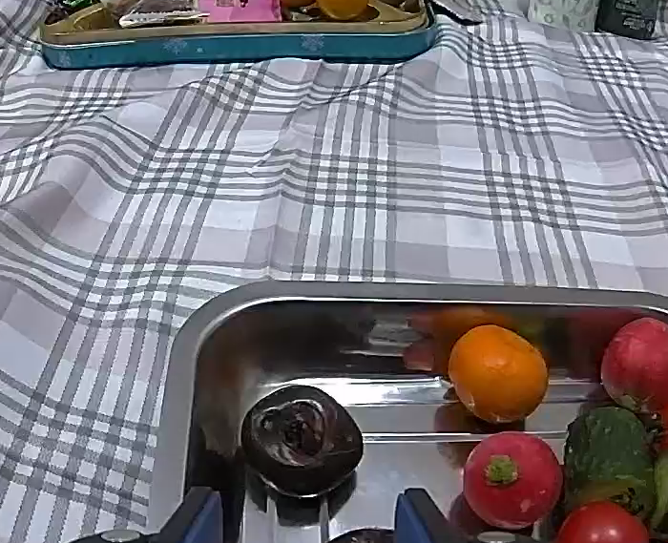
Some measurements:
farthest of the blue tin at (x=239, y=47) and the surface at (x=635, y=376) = blue tin at (x=239, y=47)
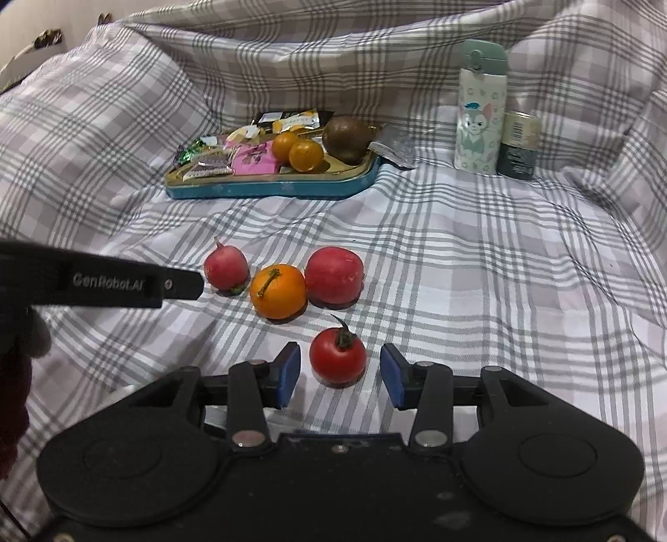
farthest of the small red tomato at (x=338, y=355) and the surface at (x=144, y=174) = surface at (x=144, y=174)
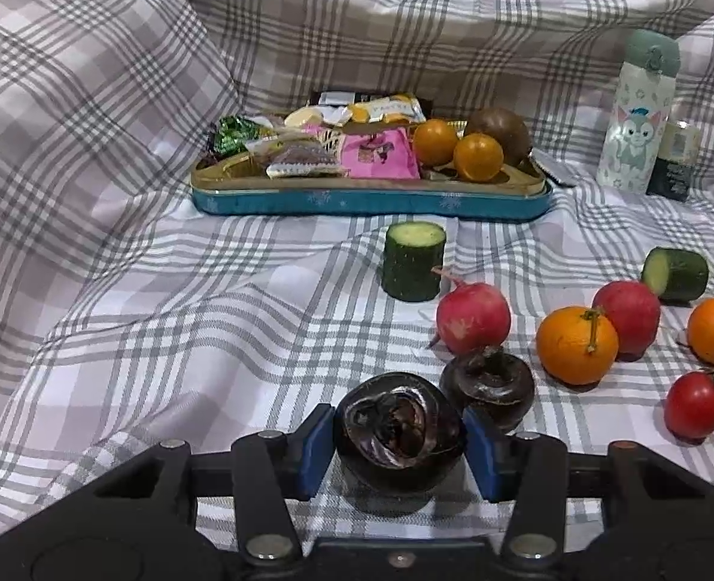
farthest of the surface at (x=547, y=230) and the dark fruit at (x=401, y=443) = surface at (x=547, y=230)
